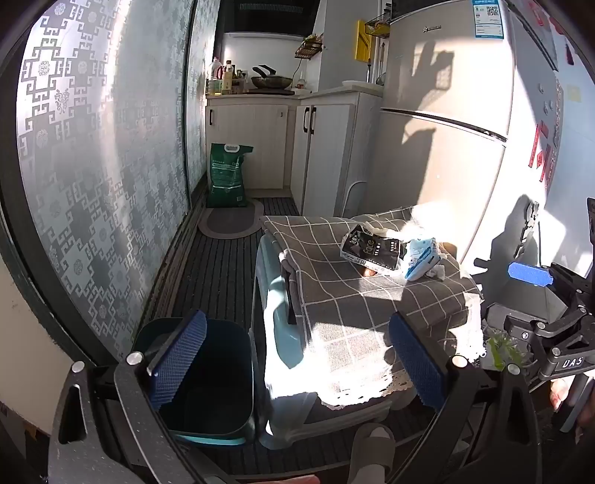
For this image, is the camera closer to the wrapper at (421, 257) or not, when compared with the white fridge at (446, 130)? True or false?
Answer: True.
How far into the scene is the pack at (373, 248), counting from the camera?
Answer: 28.9 centimeters.
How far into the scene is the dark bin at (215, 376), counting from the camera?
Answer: 49.7 centimeters.
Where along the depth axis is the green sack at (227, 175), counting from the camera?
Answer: 134.8 centimeters.
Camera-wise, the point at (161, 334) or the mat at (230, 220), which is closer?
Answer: The point at (161, 334).
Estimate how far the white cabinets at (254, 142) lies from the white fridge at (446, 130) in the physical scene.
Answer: 127.2 centimeters.
